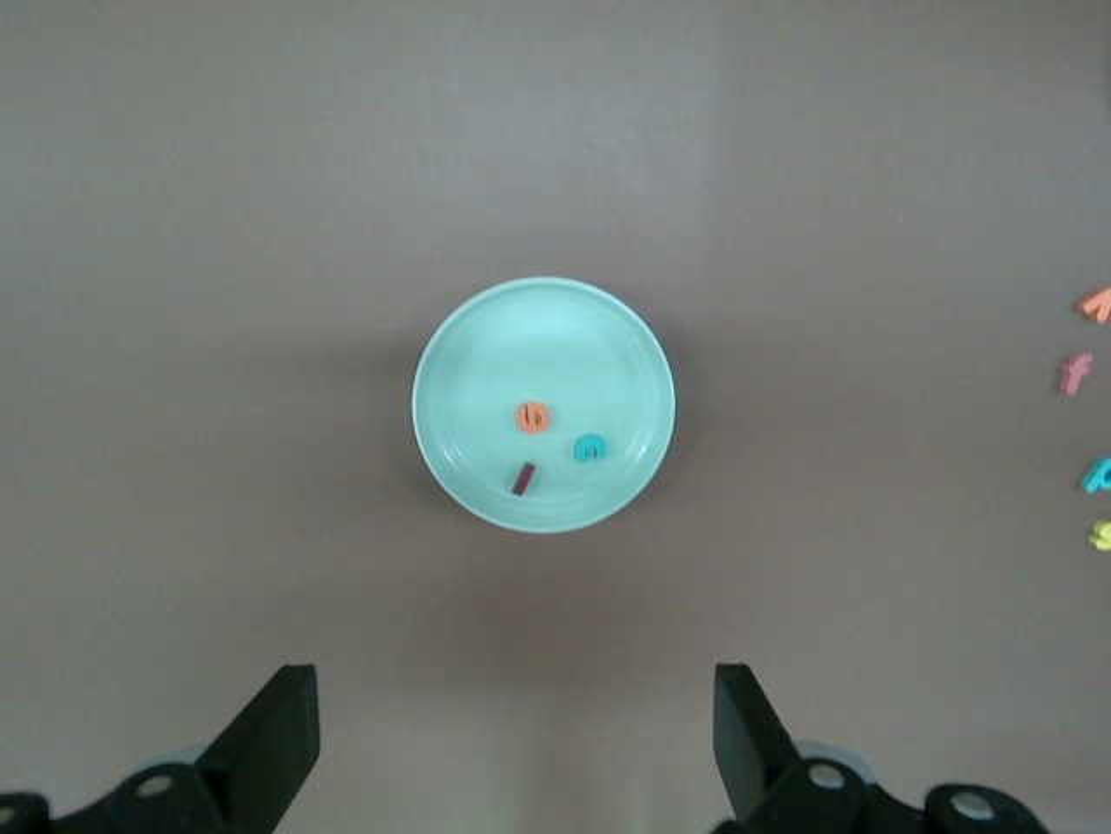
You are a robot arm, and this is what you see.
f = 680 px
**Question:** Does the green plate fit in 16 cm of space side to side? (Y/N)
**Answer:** N

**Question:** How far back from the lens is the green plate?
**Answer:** 51.3 cm

